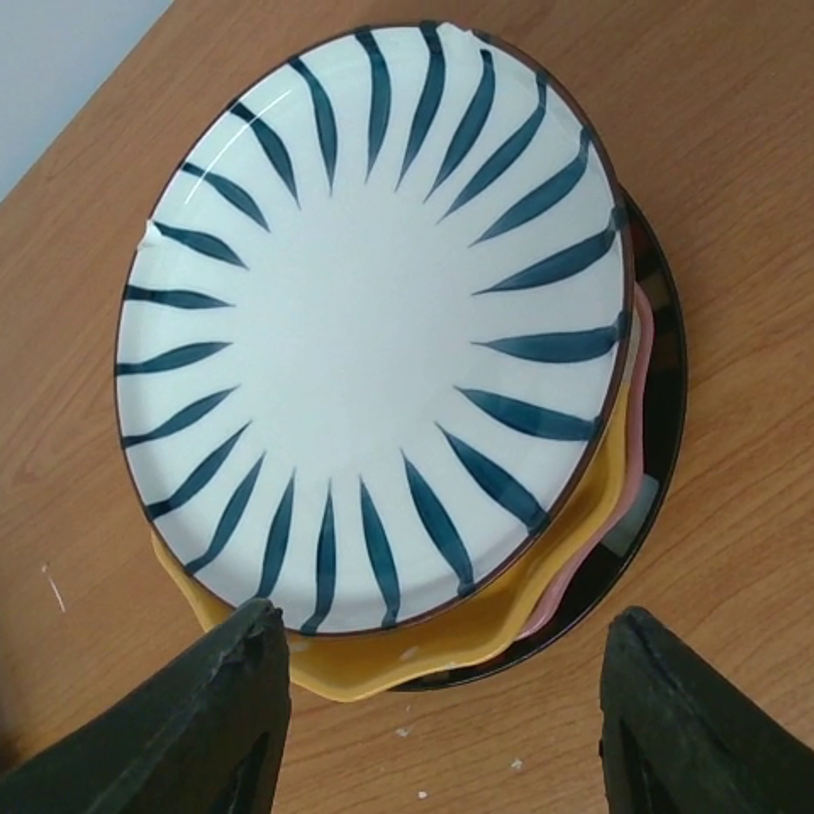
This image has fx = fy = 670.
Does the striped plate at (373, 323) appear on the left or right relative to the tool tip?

left

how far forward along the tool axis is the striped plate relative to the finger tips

13.8 cm

